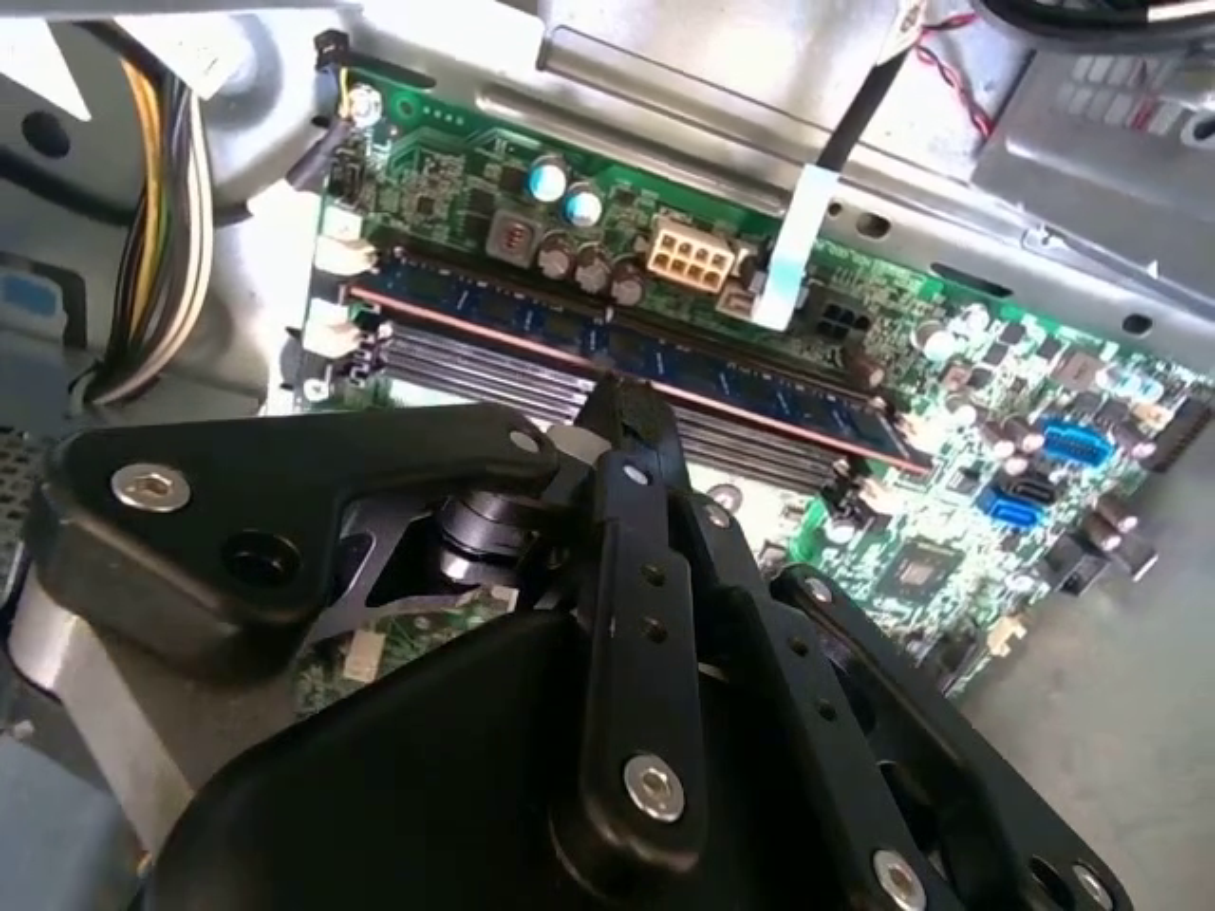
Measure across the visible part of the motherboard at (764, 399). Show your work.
Actual size ≈ 24.7 cm
Endpoints: (323, 210), (1150, 565)
Apparent size = √((1150 - 323)² + (565 - 210)²) = 900 px
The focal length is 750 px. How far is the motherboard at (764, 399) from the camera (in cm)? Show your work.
Distance = focal length · actual size / apparent size = 750 · 24.7 / 900 = 20.6 cm
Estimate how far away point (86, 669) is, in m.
0.066
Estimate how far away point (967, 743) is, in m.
0.093
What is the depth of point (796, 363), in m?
0.197
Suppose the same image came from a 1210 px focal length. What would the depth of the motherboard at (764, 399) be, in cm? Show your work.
Distance = focal length · actual size / apparent size = 1210 · 24.7 / 900 = 33.2 cm
